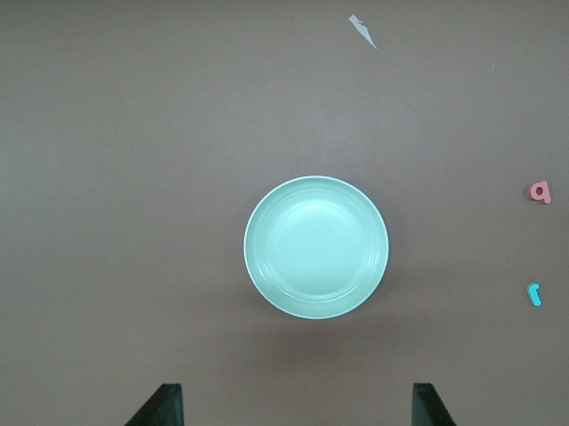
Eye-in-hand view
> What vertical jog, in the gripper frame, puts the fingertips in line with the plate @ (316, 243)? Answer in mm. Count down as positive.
-31
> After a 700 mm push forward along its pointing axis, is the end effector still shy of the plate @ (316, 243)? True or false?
False
